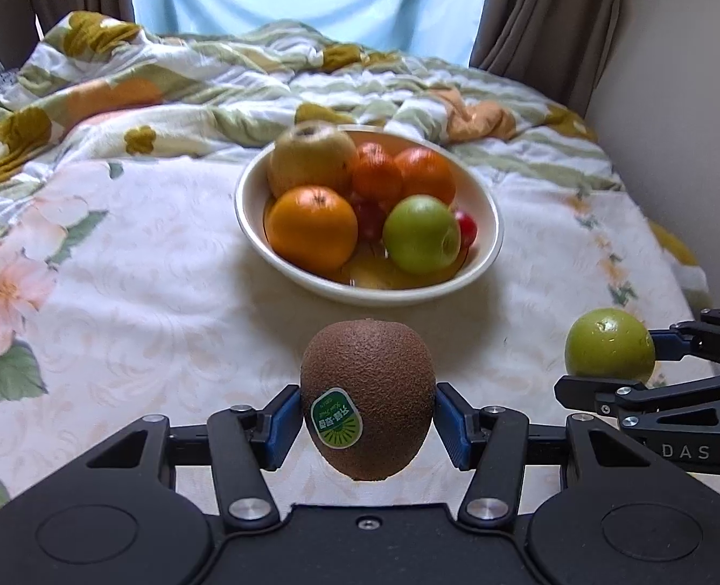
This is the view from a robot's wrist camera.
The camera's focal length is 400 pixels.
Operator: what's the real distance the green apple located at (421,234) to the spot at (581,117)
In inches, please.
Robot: 51.9in
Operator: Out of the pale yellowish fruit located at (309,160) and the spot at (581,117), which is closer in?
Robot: the pale yellowish fruit located at (309,160)
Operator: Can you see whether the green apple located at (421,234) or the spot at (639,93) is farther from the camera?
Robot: the spot at (639,93)
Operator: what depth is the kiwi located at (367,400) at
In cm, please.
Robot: 12.1cm
